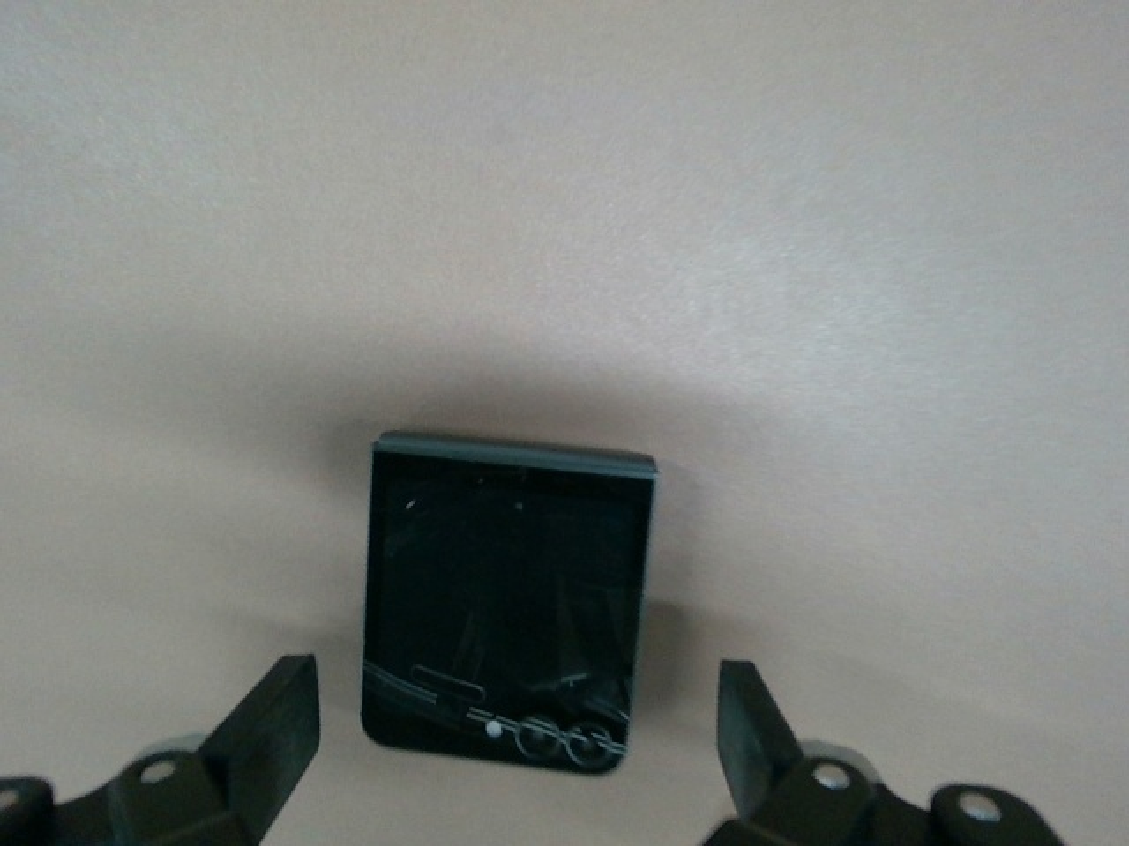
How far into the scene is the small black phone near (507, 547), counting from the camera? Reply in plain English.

The estimated depth of the small black phone near (507, 547) from the camera is 17.0cm.

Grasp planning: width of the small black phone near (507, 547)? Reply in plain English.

Measured across, the small black phone near (507, 547) comes to 6.9cm.

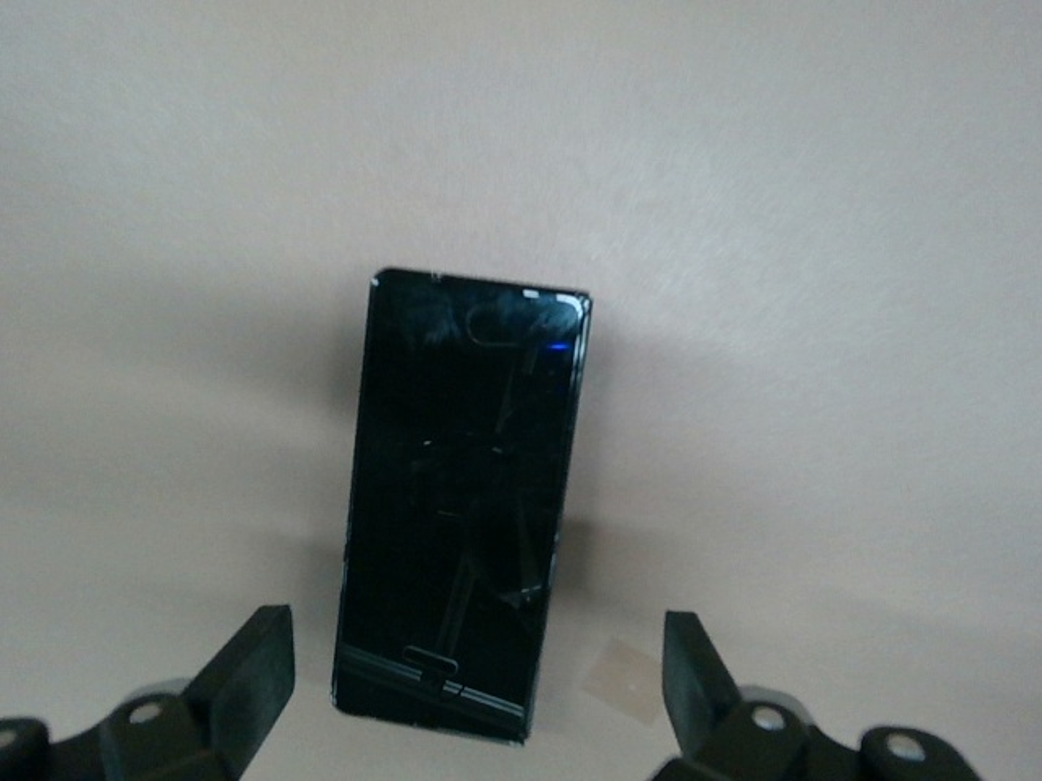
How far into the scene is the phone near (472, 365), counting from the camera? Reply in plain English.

The estimated depth of the phone near (472, 365) from the camera is 17.8cm.

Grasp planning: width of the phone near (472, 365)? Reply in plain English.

Measured across, the phone near (472, 365) comes to 6.2cm.

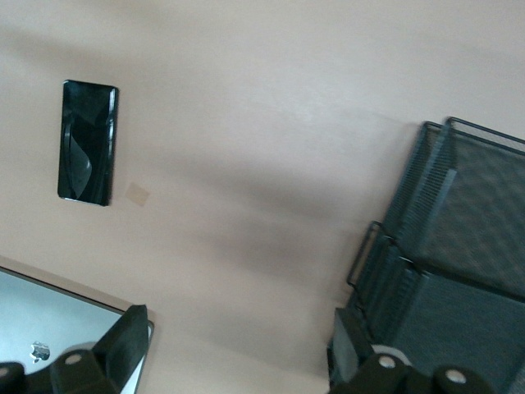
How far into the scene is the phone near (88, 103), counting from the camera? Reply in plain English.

The estimated depth of the phone near (88, 103) from the camera is 41.0cm.

